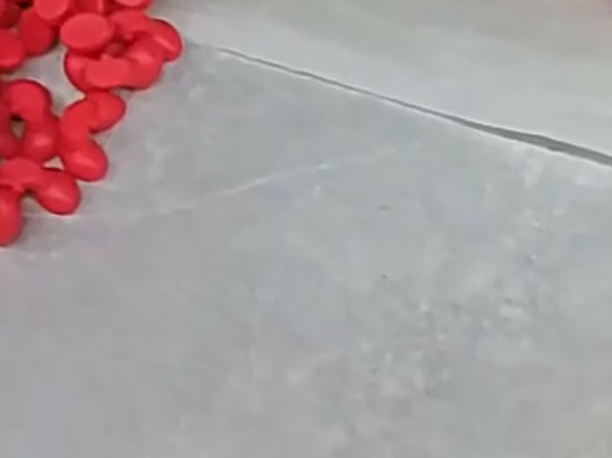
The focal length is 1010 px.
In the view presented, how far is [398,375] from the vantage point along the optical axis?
306mm

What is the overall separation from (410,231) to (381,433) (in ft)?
0.21

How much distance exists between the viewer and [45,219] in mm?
334

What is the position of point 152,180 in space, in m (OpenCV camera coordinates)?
(-0.050, -0.016, 0.336)

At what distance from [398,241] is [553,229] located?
1.98 inches

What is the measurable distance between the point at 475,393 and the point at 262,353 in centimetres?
6.6

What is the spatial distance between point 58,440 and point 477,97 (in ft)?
0.55

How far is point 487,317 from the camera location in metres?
0.31

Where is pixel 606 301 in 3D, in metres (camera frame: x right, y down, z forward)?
(0.094, 0.023, 0.311)

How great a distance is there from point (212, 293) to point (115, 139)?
0.223 feet

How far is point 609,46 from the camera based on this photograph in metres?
0.33

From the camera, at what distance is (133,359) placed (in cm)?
30.6

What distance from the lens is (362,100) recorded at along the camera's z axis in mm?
341

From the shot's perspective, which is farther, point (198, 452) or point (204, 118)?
point (204, 118)

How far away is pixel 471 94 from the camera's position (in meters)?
0.33

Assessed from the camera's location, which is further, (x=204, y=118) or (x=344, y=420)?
(x=204, y=118)

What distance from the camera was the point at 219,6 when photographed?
35.8 centimetres

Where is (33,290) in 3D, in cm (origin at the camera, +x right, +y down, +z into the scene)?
(-8.4, 1.9, 32.2)

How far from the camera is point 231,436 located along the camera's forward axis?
0.987 feet

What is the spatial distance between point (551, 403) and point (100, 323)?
5.42 inches
